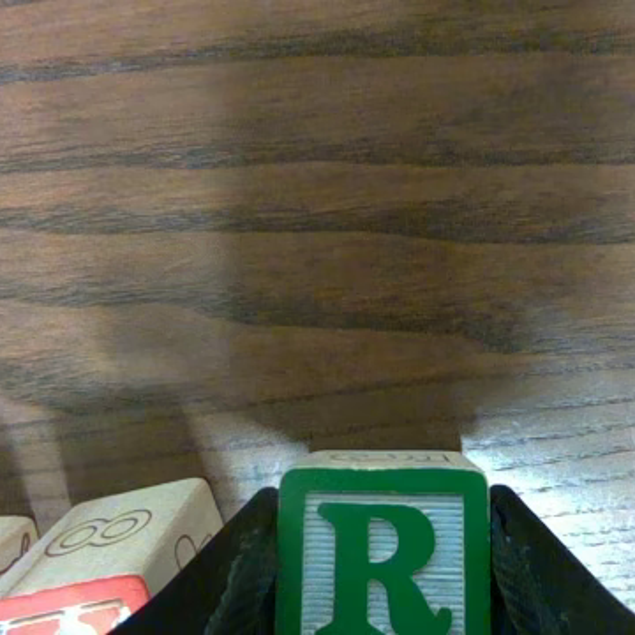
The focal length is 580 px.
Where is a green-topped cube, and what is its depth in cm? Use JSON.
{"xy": [383, 510], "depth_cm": 8.2}
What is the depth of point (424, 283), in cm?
10.4
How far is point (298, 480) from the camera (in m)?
0.084
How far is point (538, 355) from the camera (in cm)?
10.7
